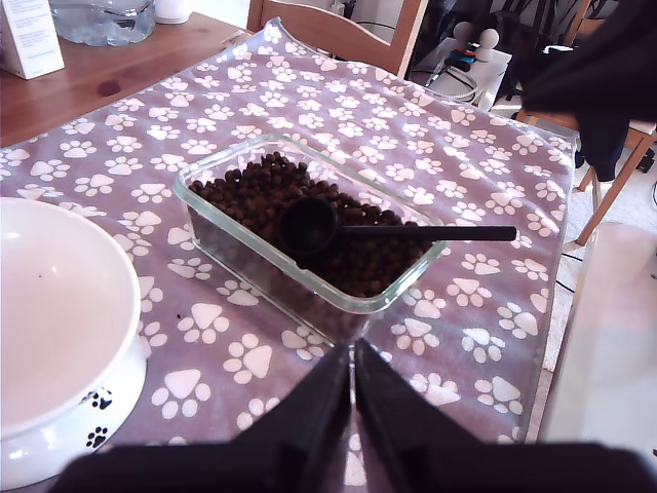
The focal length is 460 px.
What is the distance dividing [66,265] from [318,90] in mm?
441

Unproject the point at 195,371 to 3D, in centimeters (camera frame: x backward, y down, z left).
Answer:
(-29.3, 7.5, 8.8)

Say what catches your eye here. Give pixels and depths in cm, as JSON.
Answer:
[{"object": "kibble", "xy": [252, 189], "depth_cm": 38.1}]

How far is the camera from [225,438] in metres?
0.264

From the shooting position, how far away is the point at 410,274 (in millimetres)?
297

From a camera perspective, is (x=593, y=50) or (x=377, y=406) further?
(x=593, y=50)

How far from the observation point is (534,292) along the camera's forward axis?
15.31 inches

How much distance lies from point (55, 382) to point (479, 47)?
2157mm

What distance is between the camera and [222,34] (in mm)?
737

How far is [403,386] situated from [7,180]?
41.9cm

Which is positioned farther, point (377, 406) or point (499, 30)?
point (499, 30)

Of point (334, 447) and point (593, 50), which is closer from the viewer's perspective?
point (334, 447)

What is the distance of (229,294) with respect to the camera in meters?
0.340

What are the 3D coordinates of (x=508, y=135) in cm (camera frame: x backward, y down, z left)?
(-60.2, -15.1, -22.4)

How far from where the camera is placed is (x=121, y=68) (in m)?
0.600

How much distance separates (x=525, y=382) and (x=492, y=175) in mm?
273

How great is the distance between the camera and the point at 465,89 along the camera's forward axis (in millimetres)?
1837

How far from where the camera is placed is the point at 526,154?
1.871ft
